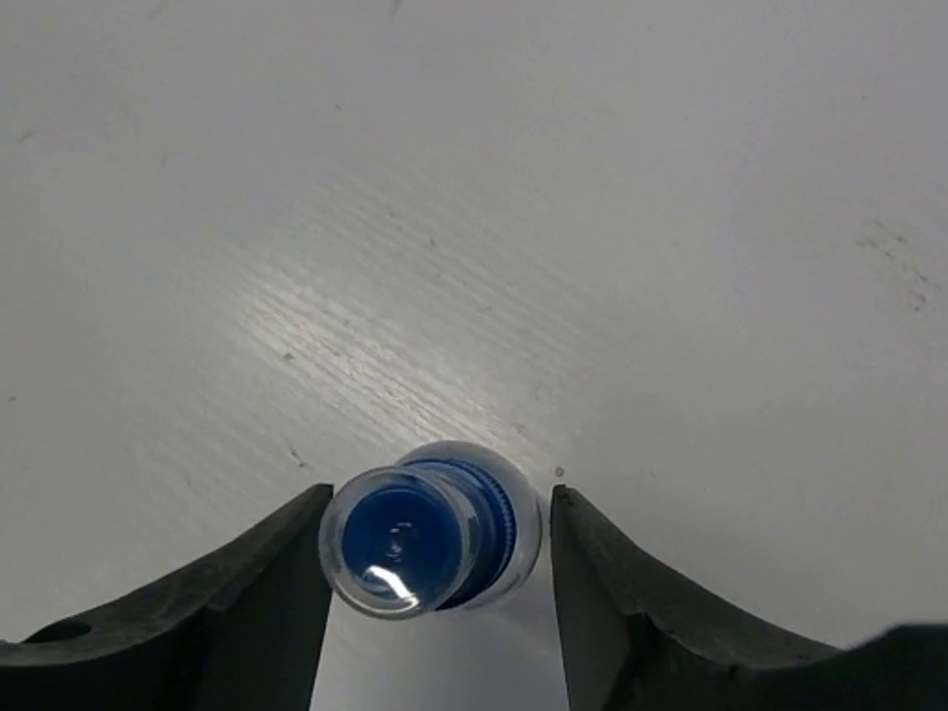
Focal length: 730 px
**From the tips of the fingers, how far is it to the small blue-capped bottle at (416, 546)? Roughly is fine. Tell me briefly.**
Approximately 7 cm.

